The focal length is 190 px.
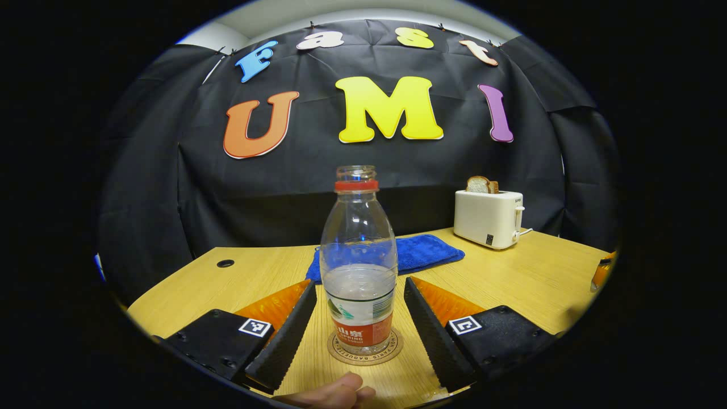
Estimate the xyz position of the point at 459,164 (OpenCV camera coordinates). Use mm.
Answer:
(310, -154, 503)

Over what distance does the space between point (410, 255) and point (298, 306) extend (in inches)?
11.88

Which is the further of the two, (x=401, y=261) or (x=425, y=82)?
(x=425, y=82)

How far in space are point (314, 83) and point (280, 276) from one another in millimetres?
696

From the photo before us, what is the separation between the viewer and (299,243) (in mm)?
537

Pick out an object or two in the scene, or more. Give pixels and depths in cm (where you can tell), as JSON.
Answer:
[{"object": "white toaster", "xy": [488, 218], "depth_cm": 36.4}, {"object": "round cork coaster", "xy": [365, 352]}, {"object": "blue folded towel", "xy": [420, 253], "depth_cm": 36.5}, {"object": "pale wooden table", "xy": [512, 272]}]

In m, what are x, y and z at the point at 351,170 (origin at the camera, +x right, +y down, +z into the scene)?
(-0.007, -0.024, 0.105)

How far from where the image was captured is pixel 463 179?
1.686ft

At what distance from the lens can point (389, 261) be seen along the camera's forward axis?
108mm

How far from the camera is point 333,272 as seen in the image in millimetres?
105

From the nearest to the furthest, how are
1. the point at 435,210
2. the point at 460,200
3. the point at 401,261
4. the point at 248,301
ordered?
the point at 248,301
the point at 401,261
the point at 460,200
the point at 435,210

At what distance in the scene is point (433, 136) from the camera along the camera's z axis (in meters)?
0.499

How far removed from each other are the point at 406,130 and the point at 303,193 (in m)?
0.382

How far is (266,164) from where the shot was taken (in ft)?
1.604

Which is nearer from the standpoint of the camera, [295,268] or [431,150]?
[295,268]

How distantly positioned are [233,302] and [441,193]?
0.613 m

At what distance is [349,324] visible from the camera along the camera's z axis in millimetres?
108

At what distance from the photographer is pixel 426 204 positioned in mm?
535
